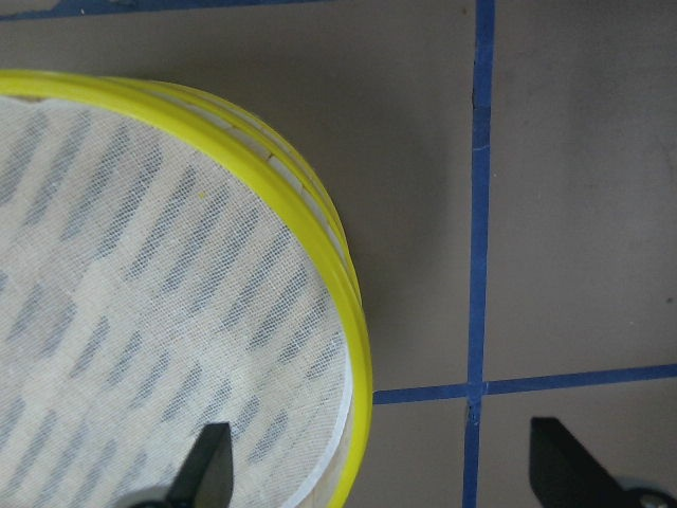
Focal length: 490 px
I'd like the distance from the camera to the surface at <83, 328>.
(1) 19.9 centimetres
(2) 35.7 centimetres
1

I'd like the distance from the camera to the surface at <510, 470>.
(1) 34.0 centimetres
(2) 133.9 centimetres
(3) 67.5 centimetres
1

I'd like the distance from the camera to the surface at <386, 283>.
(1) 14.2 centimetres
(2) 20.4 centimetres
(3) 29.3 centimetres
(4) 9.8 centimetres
3

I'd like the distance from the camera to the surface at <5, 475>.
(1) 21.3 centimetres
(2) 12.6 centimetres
1

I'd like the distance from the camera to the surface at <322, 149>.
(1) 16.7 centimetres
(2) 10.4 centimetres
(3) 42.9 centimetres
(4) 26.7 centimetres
4

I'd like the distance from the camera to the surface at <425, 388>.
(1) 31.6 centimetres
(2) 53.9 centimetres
1

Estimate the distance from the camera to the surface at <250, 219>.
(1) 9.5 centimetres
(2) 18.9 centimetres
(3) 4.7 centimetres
2

